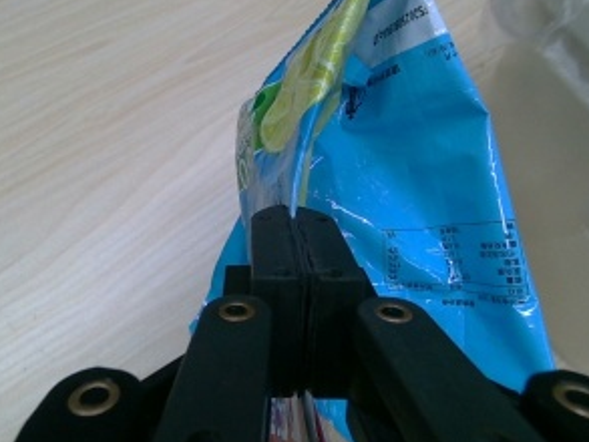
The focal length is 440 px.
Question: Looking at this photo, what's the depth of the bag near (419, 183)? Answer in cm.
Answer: ~15.3 cm

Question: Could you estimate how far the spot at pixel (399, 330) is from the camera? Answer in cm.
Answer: ~7.0 cm

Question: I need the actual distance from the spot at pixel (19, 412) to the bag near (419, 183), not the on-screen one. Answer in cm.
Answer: ~21.5 cm

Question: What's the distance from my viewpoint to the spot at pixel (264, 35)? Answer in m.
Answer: ~0.334 m

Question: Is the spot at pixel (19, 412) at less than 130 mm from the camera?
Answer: No

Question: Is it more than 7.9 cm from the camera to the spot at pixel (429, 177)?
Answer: Yes

